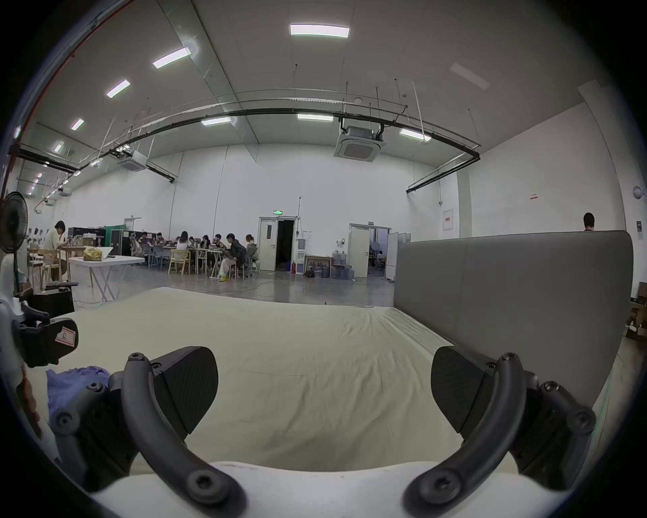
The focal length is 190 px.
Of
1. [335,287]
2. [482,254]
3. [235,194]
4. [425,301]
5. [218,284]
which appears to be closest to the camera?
[482,254]

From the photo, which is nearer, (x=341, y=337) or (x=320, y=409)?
(x=320, y=409)

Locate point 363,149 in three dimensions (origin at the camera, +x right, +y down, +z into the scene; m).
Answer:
(0.923, -2.550, 3.949)

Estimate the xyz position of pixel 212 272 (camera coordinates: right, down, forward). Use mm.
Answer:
(-3058, 363, 4721)

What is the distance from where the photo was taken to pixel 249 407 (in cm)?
35.4

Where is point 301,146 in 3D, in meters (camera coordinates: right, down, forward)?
(-0.929, -4.756, 7.170)

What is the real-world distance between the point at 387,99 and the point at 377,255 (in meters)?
6.14

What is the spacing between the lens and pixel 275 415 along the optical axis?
1.130 feet

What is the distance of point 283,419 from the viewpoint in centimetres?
33.6

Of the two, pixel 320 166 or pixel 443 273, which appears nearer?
pixel 443 273

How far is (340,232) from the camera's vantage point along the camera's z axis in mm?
7557

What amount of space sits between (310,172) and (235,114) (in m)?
4.51

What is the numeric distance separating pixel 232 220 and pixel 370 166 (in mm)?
6198

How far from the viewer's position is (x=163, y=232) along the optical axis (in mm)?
6696

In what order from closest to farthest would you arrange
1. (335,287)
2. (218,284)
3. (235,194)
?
1. (218,284)
2. (335,287)
3. (235,194)

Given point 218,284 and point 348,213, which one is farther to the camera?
point 348,213

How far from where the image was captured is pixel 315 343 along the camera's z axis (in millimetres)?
773

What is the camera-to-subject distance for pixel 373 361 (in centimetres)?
63.1

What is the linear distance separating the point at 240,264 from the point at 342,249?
404.0 cm

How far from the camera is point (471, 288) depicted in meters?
0.65

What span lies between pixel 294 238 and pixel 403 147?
231.52 inches

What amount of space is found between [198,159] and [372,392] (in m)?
9.83

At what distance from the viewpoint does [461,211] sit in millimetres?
6580
